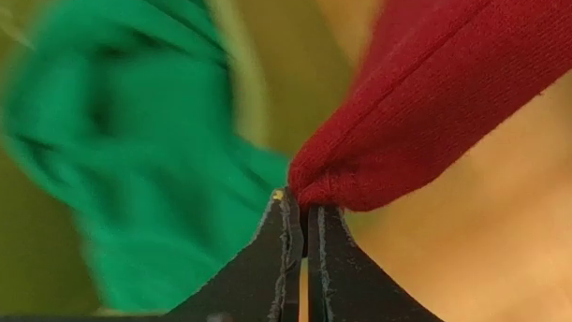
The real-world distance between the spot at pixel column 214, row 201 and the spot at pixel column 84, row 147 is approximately 9.9 cm.
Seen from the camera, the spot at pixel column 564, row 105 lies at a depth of 35.2 cm.
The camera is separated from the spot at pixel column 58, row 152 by 34.7 cm.
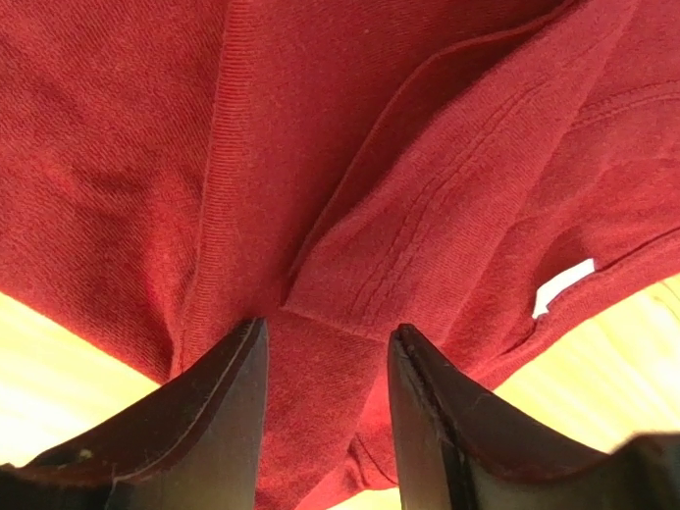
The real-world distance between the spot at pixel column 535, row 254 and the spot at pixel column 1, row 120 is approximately 14.9 cm.
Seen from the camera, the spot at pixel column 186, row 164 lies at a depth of 14.5 cm.
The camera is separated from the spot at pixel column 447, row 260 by 16.6 cm.
